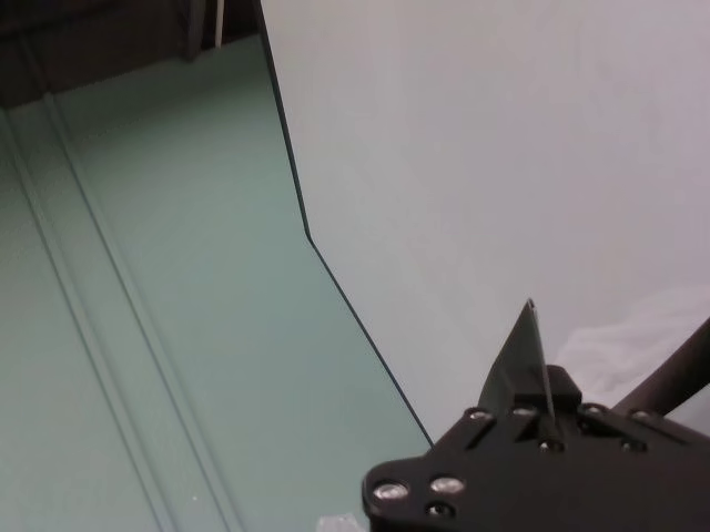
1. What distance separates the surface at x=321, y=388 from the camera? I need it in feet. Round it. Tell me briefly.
4 ft or so.
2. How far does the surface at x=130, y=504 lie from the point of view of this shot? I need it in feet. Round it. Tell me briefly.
Depth: 4 ft.
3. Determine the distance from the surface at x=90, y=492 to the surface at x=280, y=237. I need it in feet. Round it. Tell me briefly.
I get 2 ft.
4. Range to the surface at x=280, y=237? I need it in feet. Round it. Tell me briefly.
About 5 ft from the camera.
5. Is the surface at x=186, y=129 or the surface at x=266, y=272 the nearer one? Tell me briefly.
The nearer one is the surface at x=266, y=272.
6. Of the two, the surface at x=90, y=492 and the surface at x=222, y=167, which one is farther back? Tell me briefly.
The surface at x=222, y=167 is deeper.
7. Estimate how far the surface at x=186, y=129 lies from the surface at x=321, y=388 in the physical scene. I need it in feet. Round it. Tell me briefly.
It comes to 3 ft.
